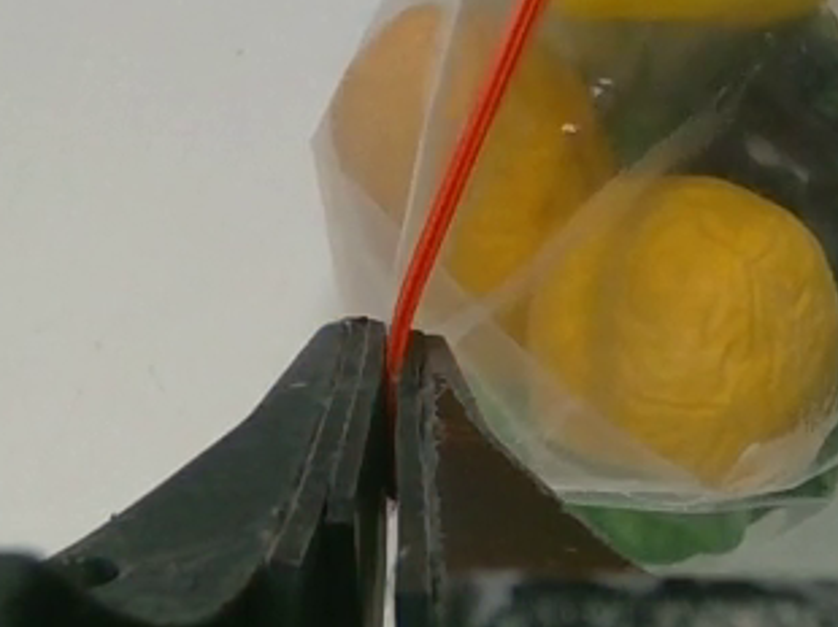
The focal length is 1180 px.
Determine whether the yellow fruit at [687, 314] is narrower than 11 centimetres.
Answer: yep
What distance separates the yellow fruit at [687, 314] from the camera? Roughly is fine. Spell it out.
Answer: twenty-two centimetres
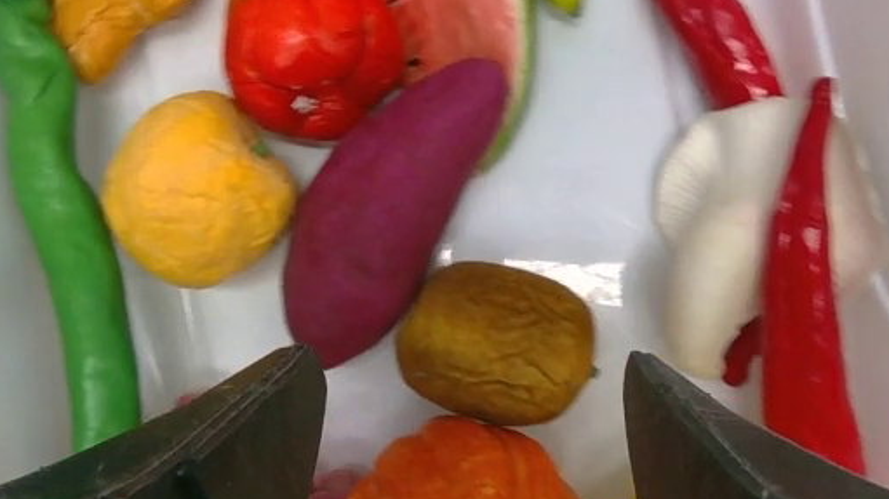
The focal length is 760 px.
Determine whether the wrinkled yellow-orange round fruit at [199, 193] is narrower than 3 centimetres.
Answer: nope
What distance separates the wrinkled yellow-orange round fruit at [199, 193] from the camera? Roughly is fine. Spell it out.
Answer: twenty-three centimetres
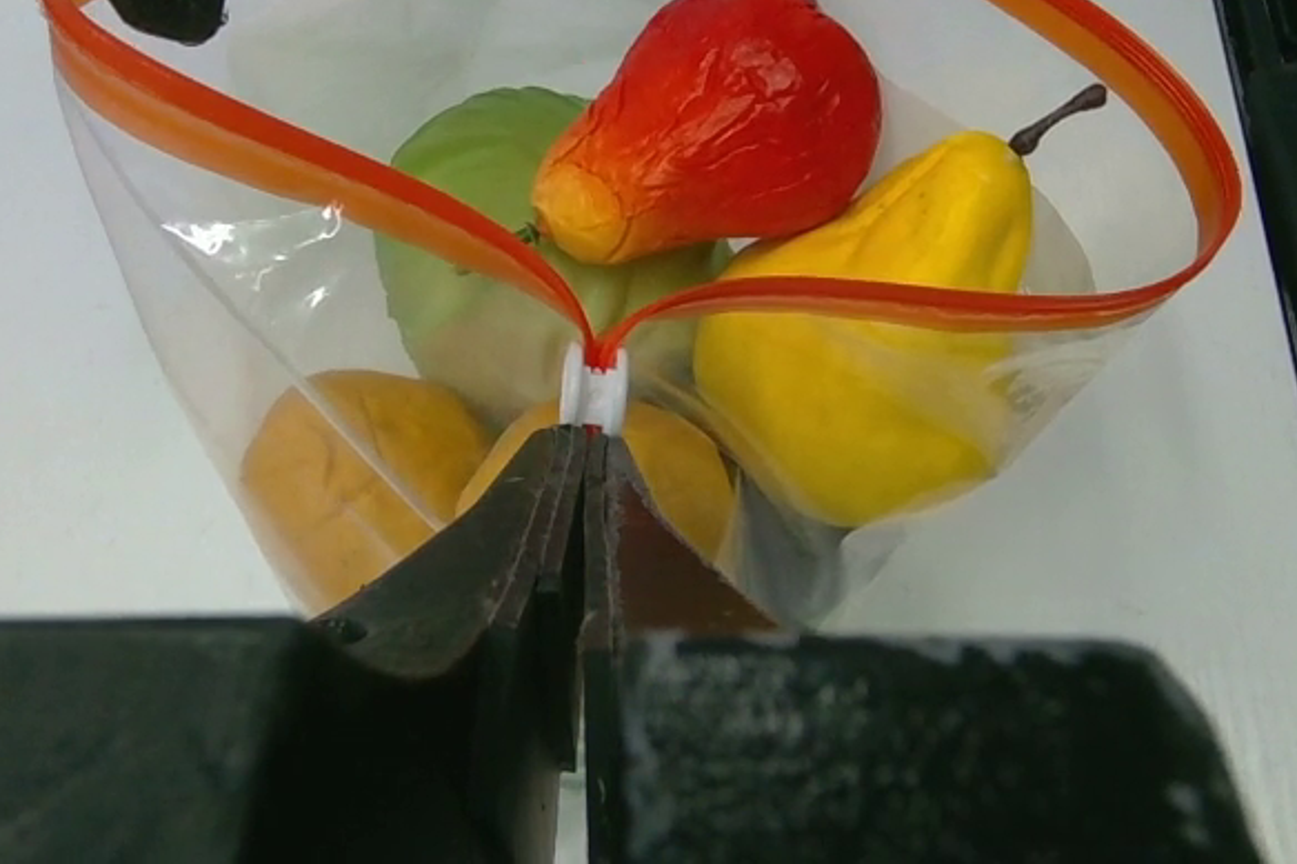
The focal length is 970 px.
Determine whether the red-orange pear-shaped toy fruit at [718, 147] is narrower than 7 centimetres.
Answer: yep
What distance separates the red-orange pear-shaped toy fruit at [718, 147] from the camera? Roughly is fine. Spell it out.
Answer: twenty-one centimetres
